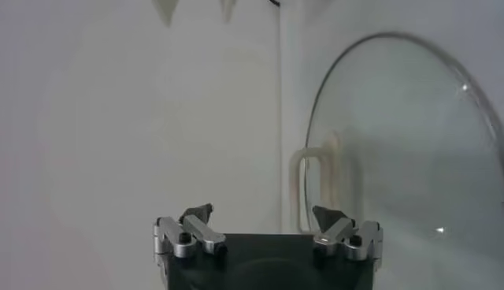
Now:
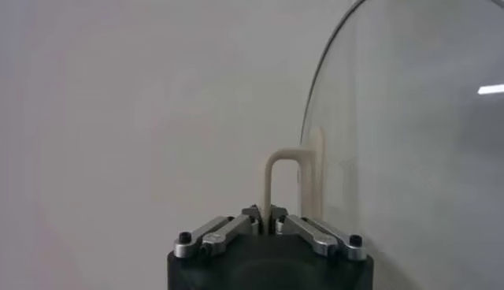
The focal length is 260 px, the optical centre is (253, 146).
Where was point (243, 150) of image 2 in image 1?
[170, 189]
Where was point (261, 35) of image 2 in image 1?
[194, 82]
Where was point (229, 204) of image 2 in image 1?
[153, 244]
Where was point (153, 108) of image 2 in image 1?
[81, 143]
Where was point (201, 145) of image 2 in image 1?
[127, 183]
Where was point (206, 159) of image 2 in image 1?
[132, 197]
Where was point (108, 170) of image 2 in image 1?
[24, 204]
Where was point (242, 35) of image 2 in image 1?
[176, 79]
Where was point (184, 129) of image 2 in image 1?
[111, 166]
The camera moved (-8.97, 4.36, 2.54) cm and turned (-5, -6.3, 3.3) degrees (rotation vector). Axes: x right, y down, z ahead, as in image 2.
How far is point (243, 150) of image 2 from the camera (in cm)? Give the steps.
Same point in image 1: (170, 189)
Lens distortion: small
Corrected for the turn = (170, 189) rotated by (5, 6.3, -3.3) degrees = (203, 169)
Shift in x = 203 − 243 = -40 px
Pixels from centre = 203 − 253 = -50 px
Depth = (focal length × move right − pixels from centre × move ahead) ÷ shift = (260 × (-8.97) − (-50) × 2.54) ÷ (-40) = (-2332.2 − (-127)) ÷ (-40) = -2205.2 ÷ (-40) = 55.1 cm
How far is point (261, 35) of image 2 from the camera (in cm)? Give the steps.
Same point in image 1: (194, 82)
Lens distortion: small
Corrected for the turn = (194, 82) rotated by (5, 6.3, -3.3) degrees = (218, 62)
Shift in x = 218 − 261 = -43 px
Pixels from centre = 218 − 253 = -35 px
Depth = (focal length × move right − pixels from centre × move ahead) ÷ shift = (260 × (-8.97) − (-35) × 2.54) ÷ (-43) = (-2332.2 − (-88.9)) ÷ (-43) = -2243.3 ÷ (-43) = 52.2 cm
